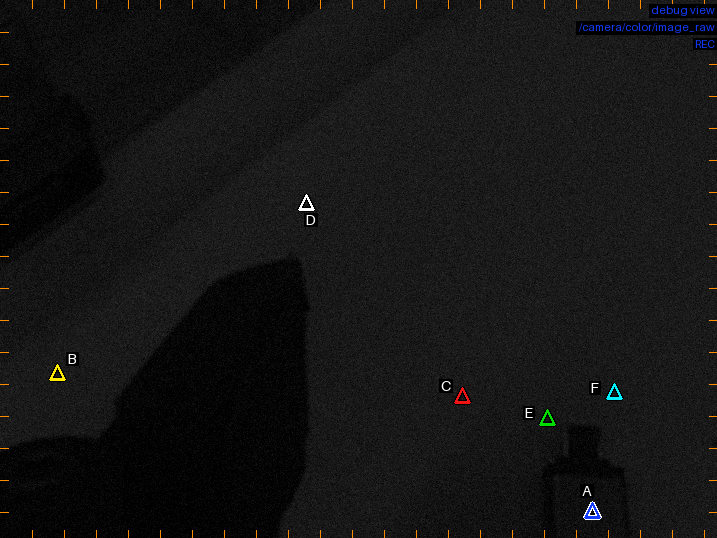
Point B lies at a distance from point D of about 5.7 cm.
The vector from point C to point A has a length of 3.2 cm.
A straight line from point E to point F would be 1.5 cm long.
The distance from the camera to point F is 15.1 cm.
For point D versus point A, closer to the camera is point A.
